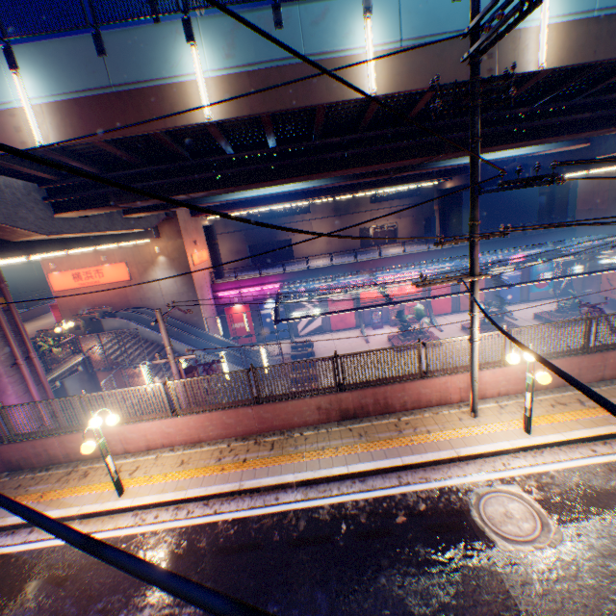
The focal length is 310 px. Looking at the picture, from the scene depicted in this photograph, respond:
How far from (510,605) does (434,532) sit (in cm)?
146

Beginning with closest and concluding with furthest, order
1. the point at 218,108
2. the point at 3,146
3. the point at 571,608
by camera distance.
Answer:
the point at 3,146
the point at 571,608
the point at 218,108

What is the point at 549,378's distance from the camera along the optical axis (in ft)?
23.1

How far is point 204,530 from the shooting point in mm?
6965

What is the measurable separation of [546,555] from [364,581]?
329 centimetres

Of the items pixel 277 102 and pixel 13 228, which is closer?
pixel 277 102

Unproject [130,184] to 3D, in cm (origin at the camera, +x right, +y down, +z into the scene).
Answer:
(-736, -513, 1277)

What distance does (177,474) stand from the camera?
8461 mm

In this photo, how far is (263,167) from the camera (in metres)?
12.5

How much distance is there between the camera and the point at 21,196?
11.5 metres

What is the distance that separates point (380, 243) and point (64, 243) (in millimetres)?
46448

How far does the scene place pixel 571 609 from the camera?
478 centimetres

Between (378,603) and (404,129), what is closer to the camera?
(378,603)

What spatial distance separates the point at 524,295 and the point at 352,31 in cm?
3346

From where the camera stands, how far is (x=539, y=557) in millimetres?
5504

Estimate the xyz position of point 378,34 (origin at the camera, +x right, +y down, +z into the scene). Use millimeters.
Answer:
(2013, -7793, 8766)

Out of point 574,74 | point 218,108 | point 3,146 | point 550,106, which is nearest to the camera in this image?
point 3,146

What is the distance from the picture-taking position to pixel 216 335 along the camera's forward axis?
28344 millimetres

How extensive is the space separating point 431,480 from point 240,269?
151ft

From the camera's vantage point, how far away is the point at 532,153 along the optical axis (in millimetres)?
18375

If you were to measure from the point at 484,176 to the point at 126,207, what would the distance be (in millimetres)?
29162

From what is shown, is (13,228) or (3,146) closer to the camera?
(3,146)

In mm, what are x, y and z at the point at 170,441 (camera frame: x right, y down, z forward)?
(-4234, 4115, 9508)
